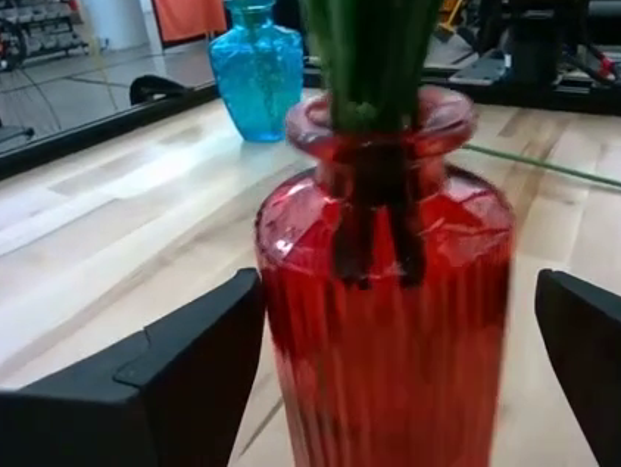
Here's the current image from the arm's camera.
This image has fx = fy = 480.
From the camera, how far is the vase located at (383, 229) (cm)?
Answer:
8.0 cm
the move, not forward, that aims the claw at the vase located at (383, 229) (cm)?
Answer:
0.6 cm to the left, 2.4 cm up
